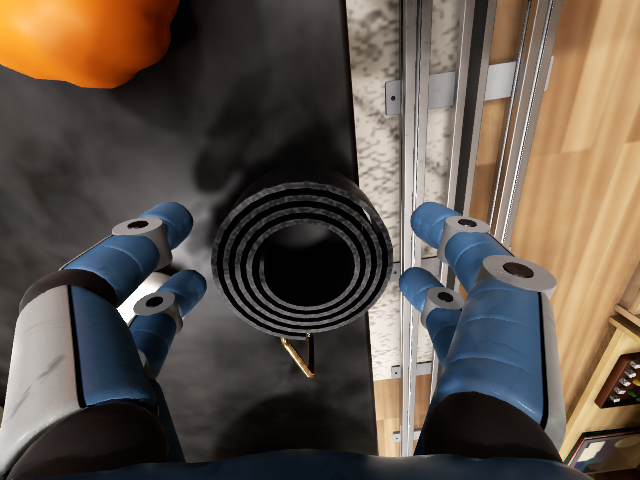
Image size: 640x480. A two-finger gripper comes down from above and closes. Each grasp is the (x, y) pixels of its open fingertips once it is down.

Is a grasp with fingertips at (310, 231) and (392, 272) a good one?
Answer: Yes

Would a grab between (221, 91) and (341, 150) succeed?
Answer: No

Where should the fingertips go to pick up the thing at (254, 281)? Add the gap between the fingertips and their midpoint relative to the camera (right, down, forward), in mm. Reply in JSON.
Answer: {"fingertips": [[198, 208], [303, 242]], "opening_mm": 57, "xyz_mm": [-36, -8, 143]}

